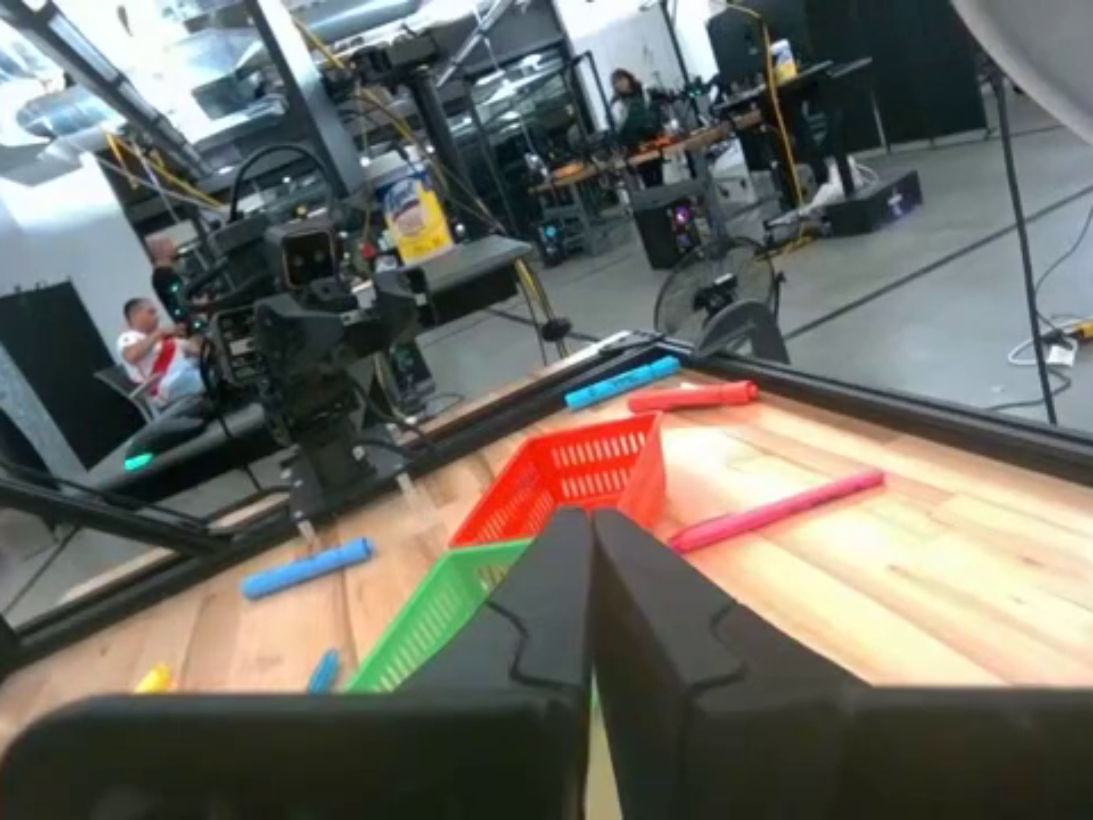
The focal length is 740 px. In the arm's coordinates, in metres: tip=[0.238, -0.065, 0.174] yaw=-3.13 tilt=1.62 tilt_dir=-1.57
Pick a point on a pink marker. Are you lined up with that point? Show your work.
Pink marker: at (732, 525)
Going straight down, the gripper lands: below the image
Error right in the image ≈ 0.059 m
Error up in the image ≈ 0.315 m
Image right, in the arm's axes = (cos(yaw), sin(yaw)) = (cos(-3.13), sin(-3.13)) = (-1.000, -0.012)
Image up, in the arm's axes = (-sin(yaw), cos(yaw)) = (0.012, -1.000)
Move = error right × image right + error up × image up = 0.059 × (-1.000, -0.012) + 0.315 × (0.012, -1.000) = (-0.055, -0.316) m
Target = tip + move = (0.238, -0.065) + (-0.055, -0.316) = (0.183, -0.381) m
Length of the move = √((-0.055)² + (-0.316)²) = 0.321 m
Lined up (within 0.02 m)? 0.321 ≥ 0.02, so no
